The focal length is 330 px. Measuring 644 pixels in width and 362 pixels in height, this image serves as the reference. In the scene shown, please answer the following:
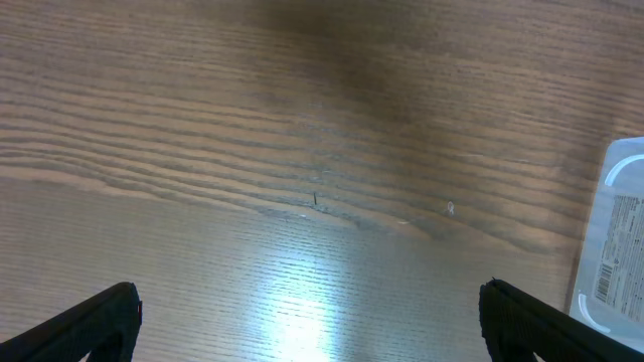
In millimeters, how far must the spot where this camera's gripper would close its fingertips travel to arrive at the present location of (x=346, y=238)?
170

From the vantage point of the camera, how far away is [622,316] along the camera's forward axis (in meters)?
0.213

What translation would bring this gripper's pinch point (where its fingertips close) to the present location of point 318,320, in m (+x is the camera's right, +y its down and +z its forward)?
(-0.004, 0.081, 0.175)

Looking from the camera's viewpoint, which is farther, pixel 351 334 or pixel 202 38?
pixel 351 334

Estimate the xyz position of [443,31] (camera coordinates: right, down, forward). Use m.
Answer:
(0.090, -0.114, 0.247)

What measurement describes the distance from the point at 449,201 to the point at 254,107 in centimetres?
17.1

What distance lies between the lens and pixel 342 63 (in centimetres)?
25.0

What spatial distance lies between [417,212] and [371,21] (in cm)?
15.2

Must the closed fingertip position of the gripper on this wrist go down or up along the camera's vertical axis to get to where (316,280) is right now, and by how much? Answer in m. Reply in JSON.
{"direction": "down", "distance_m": 0.047}

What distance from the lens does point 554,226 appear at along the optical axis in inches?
10.25

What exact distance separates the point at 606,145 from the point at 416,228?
0.162 m

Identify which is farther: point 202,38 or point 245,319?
point 245,319

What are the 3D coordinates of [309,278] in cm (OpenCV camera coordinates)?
(-1.2, 7.9, 26.7)

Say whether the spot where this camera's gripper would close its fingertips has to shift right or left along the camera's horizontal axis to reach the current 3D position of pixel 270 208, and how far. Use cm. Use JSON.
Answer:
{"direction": "left", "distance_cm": 4.2}

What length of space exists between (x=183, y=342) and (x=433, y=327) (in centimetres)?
21.0

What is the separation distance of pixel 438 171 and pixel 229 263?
7.22 inches

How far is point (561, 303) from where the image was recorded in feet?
0.874

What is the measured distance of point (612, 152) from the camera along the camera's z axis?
25.4 cm

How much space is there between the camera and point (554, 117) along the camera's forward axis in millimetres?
252

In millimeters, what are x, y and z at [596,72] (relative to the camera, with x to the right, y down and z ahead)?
(209, -84, 248)

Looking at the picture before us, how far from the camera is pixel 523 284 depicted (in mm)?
265

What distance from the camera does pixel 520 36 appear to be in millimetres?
247

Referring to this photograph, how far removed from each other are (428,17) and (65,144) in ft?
0.990

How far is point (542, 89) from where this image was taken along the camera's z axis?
0.250m
